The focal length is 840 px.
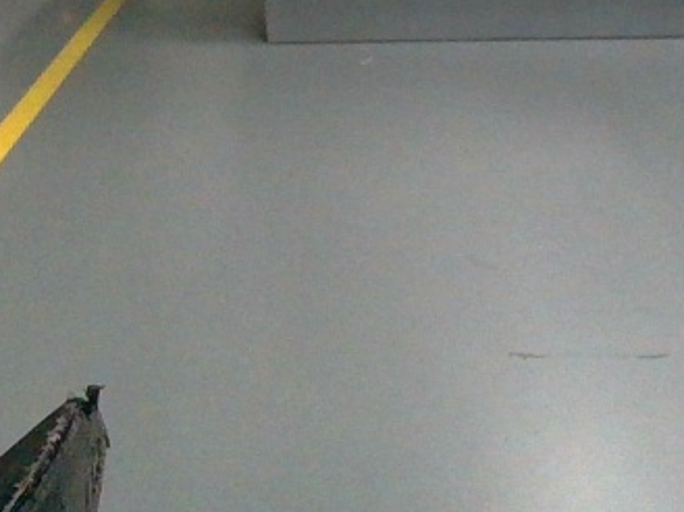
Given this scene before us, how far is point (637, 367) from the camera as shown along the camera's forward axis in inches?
37.17

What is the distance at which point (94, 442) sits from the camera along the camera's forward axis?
103 mm

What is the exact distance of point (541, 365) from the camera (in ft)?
3.12

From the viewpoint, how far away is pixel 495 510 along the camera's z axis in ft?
2.60

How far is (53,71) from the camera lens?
5.609ft

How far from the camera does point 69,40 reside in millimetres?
1862

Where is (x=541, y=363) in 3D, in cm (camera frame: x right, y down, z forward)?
(22.8, 12.1, 95.6)

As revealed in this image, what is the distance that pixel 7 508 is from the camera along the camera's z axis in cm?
8.0

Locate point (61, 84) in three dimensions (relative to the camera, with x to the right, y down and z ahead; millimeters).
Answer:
(-554, -343, 1656)

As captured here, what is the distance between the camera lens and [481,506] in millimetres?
798

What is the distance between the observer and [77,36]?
1.89m
